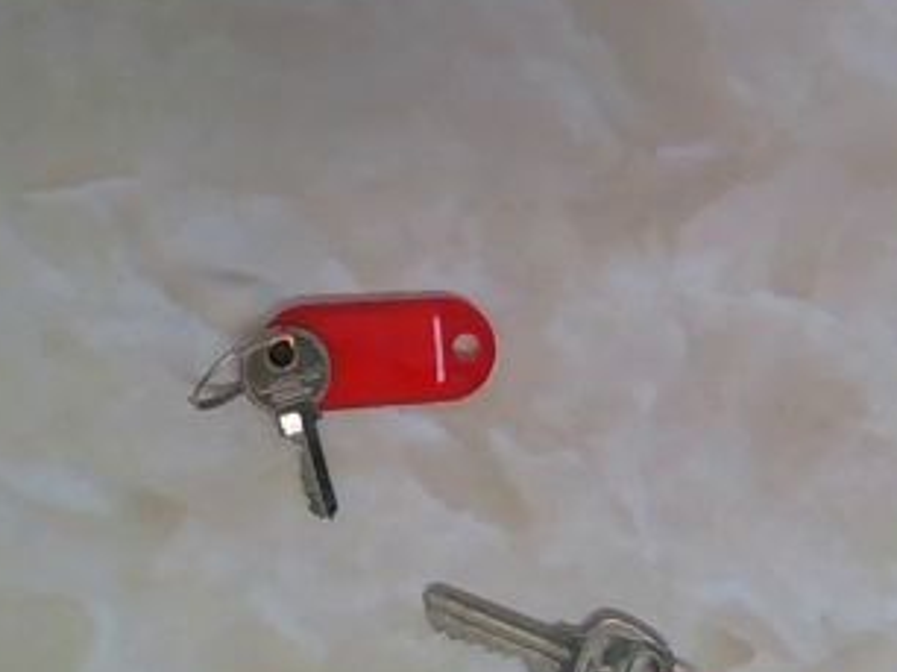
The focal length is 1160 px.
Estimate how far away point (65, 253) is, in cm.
23.5
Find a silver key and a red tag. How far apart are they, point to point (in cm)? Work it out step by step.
Silver key: at (605, 661), depth ≈ 23.7 cm
Red tag: at (417, 347), depth ≈ 24.1 cm
Difference in the image plane ≈ 7.5 cm
Depth difference = 24.1 - 23.7 = 0.4 cm
Distance = √(difference in the image plane² + depth difference²) = √(7.5² + 0.4²) = 7.5 cm
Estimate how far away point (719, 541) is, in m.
0.248
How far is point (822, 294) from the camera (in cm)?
26.4
